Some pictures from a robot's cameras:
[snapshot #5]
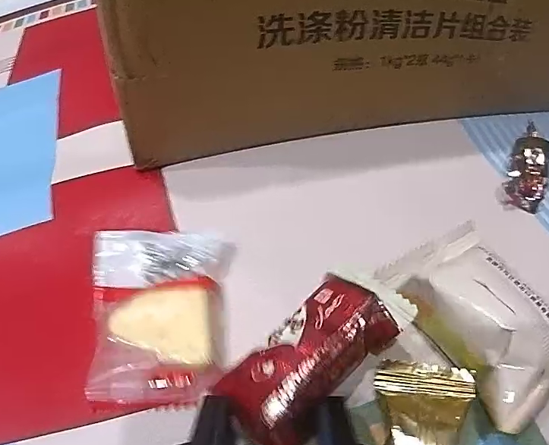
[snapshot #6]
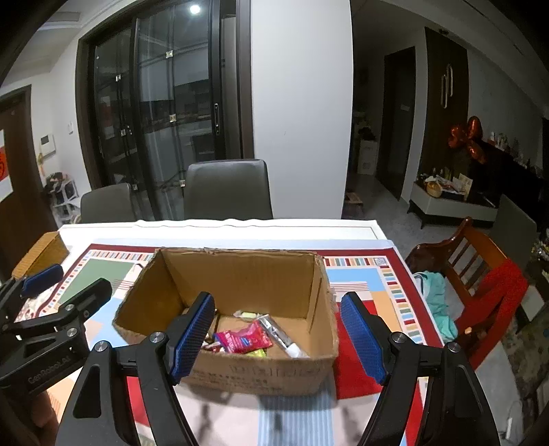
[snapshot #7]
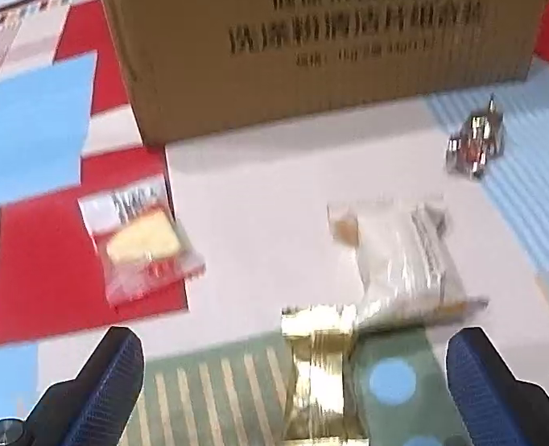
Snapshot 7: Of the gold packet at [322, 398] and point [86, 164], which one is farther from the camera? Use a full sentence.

Comparing the gold packet at [322, 398] and point [86, 164], the more distant object is point [86, 164].

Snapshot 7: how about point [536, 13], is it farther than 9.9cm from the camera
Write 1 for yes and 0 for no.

1

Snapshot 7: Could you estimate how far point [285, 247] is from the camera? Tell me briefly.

Point [285, 247] has a depth from the camera of 21.1cm.

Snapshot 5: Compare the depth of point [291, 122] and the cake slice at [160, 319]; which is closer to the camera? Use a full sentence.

For point [291, 122] versus the cake slice at [160, 319], closer to the camera is the cake slice at [160, 319].

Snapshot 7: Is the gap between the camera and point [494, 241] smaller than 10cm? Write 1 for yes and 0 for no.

0

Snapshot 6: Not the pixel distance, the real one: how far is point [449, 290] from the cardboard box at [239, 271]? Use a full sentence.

Between point [449, 290] and the cardboard box at [239, 271], the distance is 169.3cm.

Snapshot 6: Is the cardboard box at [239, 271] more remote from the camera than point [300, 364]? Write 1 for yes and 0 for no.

1

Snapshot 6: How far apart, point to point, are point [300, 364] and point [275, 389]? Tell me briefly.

As the crow flies, point [300, 364] to point [275, 389] is 9.4cm.

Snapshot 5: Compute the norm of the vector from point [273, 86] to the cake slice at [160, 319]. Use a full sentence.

Between point [273, 86] and the cake slice at [160, 319], the distance is 9.8cm.

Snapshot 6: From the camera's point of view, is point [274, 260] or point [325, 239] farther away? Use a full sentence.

Of point [325, 239] and point [274, 260], the one with the larger depth is point [325, 239].

